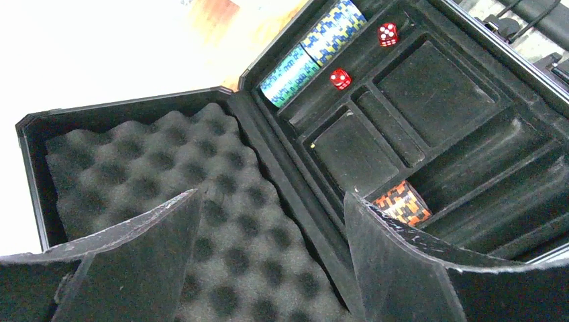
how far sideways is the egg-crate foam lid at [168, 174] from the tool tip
11.3 cm to the left
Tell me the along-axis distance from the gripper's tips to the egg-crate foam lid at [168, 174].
9.4 cm
